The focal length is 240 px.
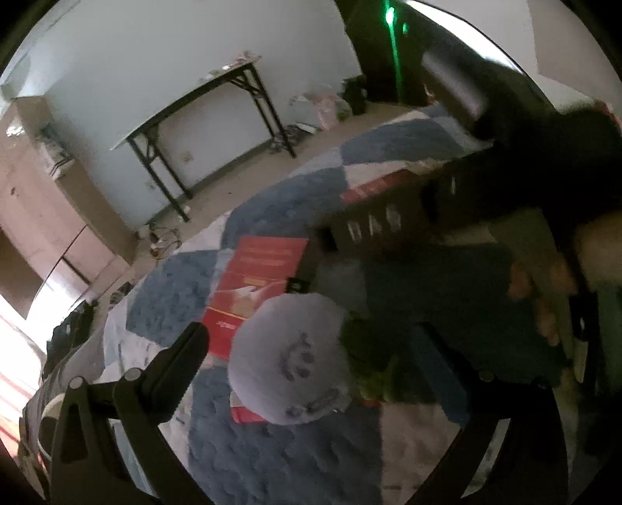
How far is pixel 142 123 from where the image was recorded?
2.982 ft

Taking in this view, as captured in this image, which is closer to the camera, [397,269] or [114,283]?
[397,269]

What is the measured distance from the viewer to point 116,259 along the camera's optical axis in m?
1.272

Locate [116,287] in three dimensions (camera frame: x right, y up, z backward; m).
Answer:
(-1.294, -0.200, -1.256)

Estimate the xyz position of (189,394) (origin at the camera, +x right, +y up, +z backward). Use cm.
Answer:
(-9.0, -10.4, -14.6)

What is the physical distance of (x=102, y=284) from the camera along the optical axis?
1266 millimetres

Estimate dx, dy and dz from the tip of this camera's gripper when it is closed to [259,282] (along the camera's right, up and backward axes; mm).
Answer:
(-30, 20, -18)

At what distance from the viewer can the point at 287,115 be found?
1687 millimetres

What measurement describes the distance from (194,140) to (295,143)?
0.756 metres

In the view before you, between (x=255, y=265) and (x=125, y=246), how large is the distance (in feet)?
5.910

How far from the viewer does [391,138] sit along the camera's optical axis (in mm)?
241

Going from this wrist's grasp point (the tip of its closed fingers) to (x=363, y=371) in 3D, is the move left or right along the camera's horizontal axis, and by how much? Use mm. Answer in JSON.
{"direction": "right", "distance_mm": 28}

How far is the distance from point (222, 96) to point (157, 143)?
1.898 feet

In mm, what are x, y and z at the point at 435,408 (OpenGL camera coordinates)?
(63, -74, -90)

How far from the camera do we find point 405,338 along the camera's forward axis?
0.384 ft

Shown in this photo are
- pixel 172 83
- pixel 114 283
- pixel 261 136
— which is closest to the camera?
pixel 172 83

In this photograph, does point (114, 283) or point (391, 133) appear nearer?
point (391, 133)

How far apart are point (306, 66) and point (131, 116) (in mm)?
1367

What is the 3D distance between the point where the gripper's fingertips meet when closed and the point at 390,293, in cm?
5.2

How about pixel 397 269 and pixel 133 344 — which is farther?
pixel 133 344

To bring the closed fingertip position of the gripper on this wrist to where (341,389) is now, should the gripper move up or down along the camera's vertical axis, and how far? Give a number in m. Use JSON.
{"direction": "down", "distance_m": 0.023}

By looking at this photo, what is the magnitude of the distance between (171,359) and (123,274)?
69.18 inches

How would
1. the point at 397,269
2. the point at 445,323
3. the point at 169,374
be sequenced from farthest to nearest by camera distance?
the point at 397,269 → the point at 445,323 → the point at 169,374

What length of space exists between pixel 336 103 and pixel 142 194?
1.648 meters

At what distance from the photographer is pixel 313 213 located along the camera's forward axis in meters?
0.204

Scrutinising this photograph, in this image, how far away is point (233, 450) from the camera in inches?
4.45

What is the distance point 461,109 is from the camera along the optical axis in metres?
0.070
